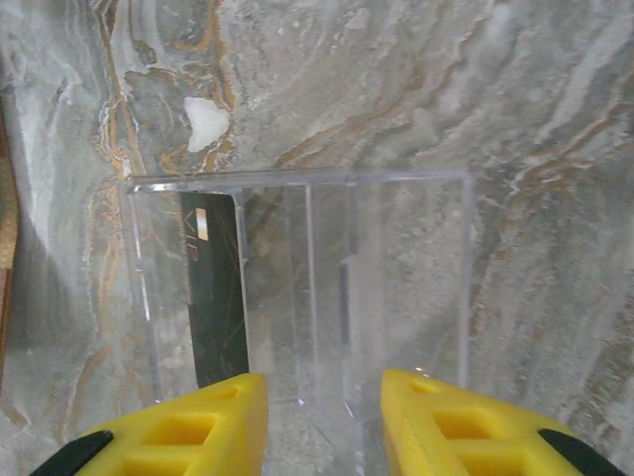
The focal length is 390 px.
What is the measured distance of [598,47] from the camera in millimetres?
174

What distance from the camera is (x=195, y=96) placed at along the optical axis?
155 mm

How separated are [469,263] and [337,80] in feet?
0.338

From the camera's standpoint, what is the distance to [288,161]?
0.164m

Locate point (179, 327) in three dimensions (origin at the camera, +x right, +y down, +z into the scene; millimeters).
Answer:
(-61, 39, 170)

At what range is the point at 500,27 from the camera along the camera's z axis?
0.546 feet

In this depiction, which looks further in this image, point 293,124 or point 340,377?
point 340,377

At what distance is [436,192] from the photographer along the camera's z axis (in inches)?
6.91

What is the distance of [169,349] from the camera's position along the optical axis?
6.74 inches

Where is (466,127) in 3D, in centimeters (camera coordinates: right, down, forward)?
(6.6, -5.0, 17.2)

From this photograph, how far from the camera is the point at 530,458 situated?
0.181ft

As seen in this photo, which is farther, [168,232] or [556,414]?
[556,414]

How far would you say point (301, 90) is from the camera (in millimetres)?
160

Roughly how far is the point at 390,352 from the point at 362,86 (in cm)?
12.2

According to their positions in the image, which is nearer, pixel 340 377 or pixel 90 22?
pixel 90 22

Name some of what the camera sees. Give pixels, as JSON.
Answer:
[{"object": "dark card", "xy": [216, 298]}, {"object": "clear box", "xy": [396, 178]}]

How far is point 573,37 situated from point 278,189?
14.8 cm

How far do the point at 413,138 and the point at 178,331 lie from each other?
0.134 meters
